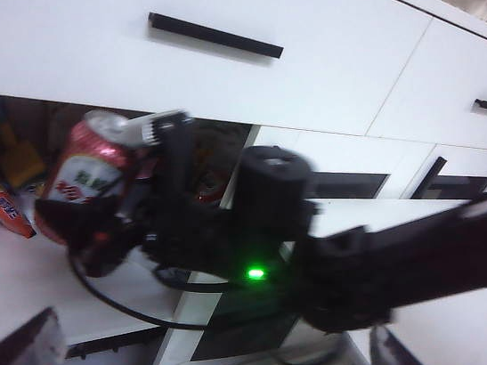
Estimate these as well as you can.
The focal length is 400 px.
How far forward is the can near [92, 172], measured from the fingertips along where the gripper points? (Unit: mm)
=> The can near [92, 172]: 213 millimeters.
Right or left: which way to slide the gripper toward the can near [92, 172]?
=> The answer is left.
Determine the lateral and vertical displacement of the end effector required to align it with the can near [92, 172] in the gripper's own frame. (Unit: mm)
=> It's 118 millimeters to the left and 83 millimeters down.
